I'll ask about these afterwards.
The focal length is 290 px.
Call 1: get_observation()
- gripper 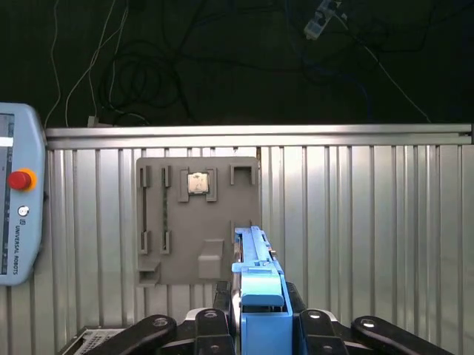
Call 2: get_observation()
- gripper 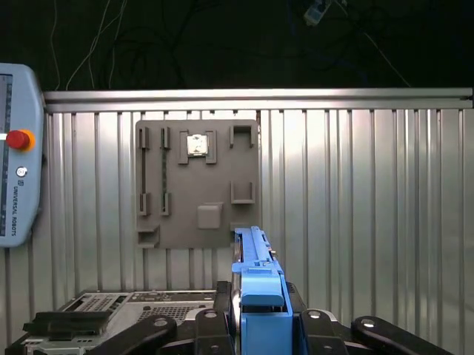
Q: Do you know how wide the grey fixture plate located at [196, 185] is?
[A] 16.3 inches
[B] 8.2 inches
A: B
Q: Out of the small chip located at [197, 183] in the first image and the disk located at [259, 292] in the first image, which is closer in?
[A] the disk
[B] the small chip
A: A
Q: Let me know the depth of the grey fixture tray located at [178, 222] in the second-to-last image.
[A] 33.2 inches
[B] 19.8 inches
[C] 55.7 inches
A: B
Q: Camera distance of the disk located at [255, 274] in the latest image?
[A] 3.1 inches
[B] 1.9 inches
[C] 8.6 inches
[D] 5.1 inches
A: D
